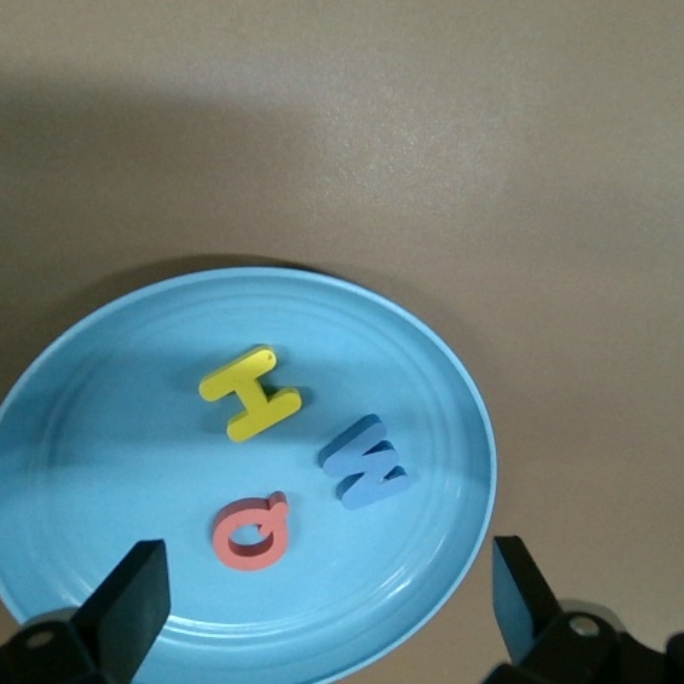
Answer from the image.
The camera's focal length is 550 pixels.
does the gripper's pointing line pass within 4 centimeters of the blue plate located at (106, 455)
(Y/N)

N

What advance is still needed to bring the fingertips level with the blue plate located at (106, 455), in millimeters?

55

